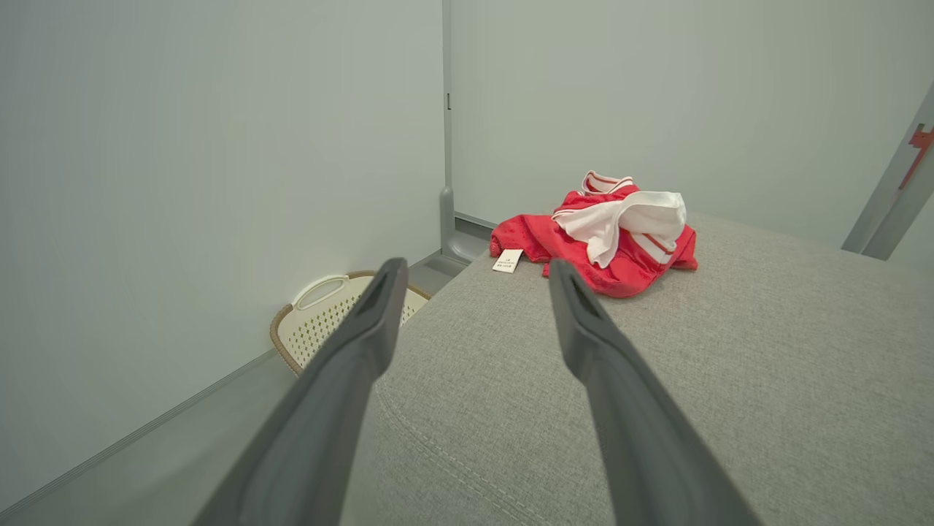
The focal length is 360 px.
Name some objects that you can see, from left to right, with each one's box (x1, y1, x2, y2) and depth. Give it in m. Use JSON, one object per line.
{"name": "beige plastic laundry basket", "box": [270, 271, 431, 375], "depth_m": 0.602}
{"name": "red jacket", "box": [490, 172, 698, 298], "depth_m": 0.332}
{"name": "white cloth", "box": [552, 171, 687, 268], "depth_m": 0.306}

